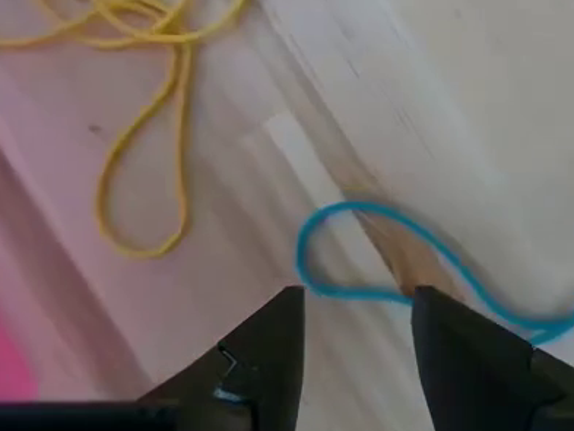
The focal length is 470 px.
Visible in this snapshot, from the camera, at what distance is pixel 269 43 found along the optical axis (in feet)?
0.504

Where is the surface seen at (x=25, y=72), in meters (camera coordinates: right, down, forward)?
(-0.086, -0.047, 0.164)

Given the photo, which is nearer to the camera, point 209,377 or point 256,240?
point 209,377

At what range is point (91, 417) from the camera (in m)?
0.035

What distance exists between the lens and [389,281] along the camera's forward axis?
5.99 inches

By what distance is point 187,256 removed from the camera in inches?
6.31

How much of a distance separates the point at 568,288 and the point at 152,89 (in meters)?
0.150

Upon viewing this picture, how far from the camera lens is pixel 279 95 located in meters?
0.154

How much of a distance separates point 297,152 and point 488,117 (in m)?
0.062

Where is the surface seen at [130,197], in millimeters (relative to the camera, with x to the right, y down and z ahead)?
(-52, -6, 162)

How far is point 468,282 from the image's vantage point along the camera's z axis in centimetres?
14.9

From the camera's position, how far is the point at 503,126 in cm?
14.5

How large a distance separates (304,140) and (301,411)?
90mm

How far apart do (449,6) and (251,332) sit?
12.2cm

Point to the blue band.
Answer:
(541,323)

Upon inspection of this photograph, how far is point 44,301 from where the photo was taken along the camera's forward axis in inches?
6.57
